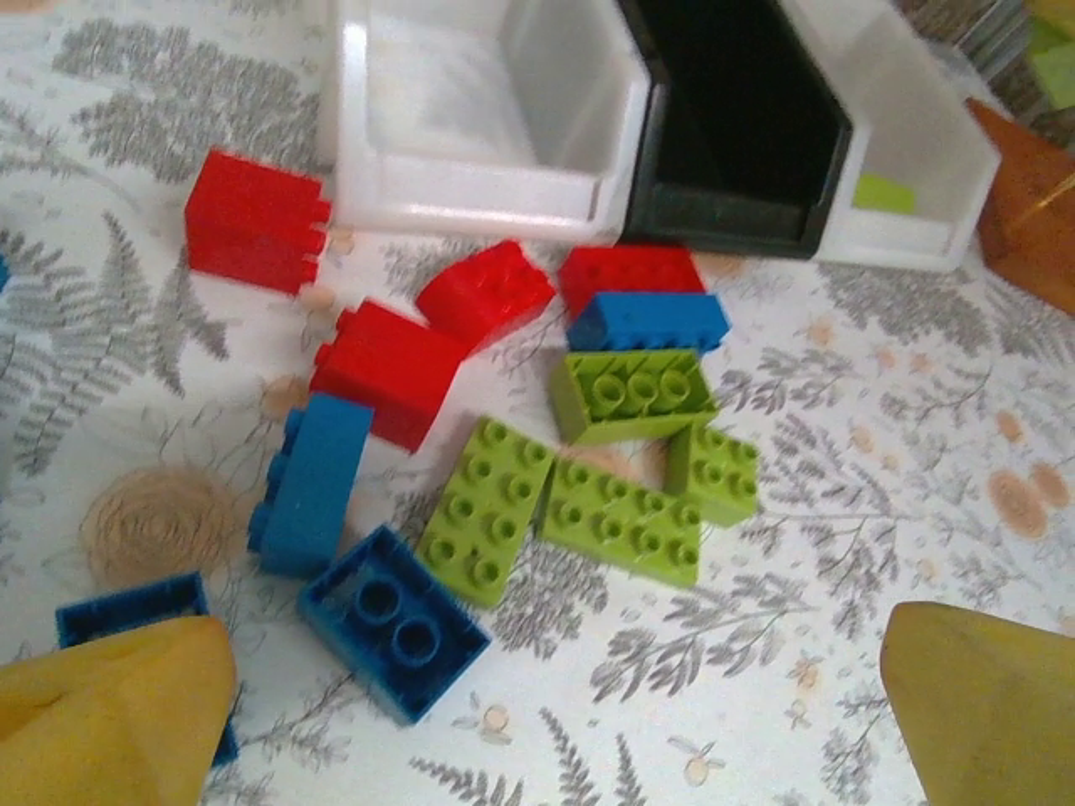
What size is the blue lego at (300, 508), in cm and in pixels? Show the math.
Physical span ≈ 5.3 cm
Edge pixels: (282, 573), (332, 397)
Span in the image = sqrt((332 - 282)^2 + (573 - 397)^2) = 183 px
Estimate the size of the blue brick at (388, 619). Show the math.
Physical span ≈ 4.7 cm
Edge pixels: (336, 562), (450, 686)
Span in the image = sqrt((450 - 336)^2 + (686 - 562)^2) = 168 px
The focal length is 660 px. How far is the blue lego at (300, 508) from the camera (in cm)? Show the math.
Distance = focal length * physical span / span in the image = 660 * 5.3 / 183 = 19.1 cm
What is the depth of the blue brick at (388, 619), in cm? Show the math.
Distance = focal length * physical span / span in the image = 660 * 4.7 / 168 = 18.5 cm
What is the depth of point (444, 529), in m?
0.22
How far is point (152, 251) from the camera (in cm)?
23.3
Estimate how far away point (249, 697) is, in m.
0.18
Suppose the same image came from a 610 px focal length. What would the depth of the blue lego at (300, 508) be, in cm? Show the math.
Distance = focal length * physical span / span in the image = 610 * 5.3 / 183 = 17.7 cm
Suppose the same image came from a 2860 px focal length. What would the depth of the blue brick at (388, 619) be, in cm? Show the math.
Distance = focal length * physical span / span in the image = 2860 * 4.7 / 168 = 80.0 cm
